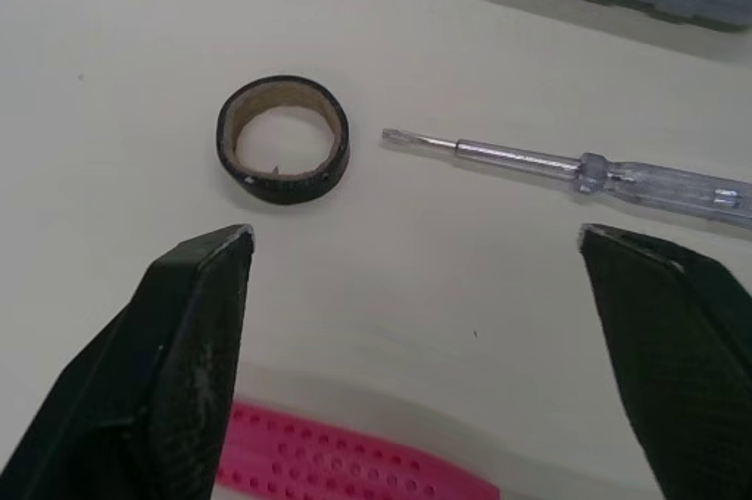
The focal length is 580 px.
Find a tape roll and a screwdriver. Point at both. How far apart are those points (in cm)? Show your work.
Tape roll: at (284, 181), depth ≈ 17.6 cm
Screwdriver: at (604, 172), depth ≈ 18.3 cm
Gap across the image ≈ 10.0 cm
Depth gap = 18.3 − 17.6 = 0.7 cm
Total distance = √(gap across the image² + depth gap²) = √(10.0² + 0.7²) = 10.0 cm
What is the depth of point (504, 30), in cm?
21.0
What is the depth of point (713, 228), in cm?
18.1
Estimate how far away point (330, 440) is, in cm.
14.8
